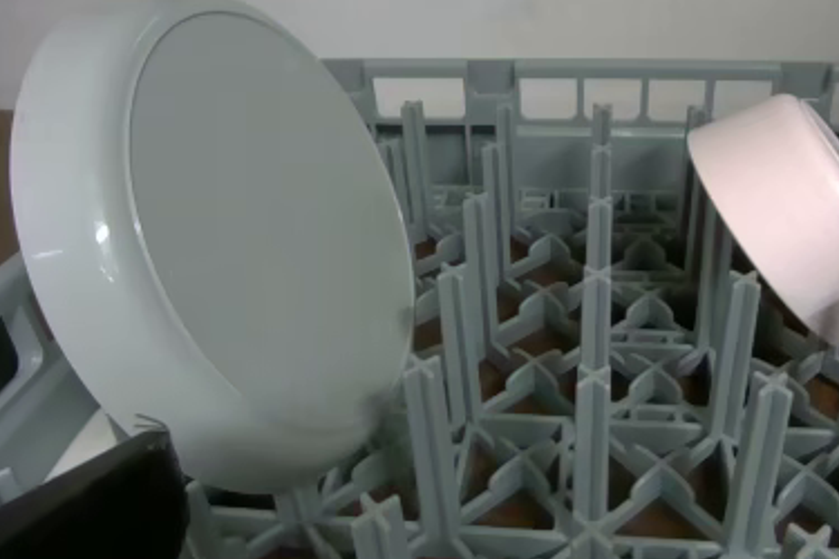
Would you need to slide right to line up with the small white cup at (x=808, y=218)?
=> Yes
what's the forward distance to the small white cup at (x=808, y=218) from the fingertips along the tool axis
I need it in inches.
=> Close to 7.6 inches.
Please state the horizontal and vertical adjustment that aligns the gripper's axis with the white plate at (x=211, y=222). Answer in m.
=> Go 0.096 metres to the left and 0.025 metres down.
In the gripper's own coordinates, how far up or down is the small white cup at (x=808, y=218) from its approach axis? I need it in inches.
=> Move 2.1 inches down.
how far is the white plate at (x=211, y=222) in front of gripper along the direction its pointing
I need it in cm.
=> 12.5 centimetres from the fingertips.
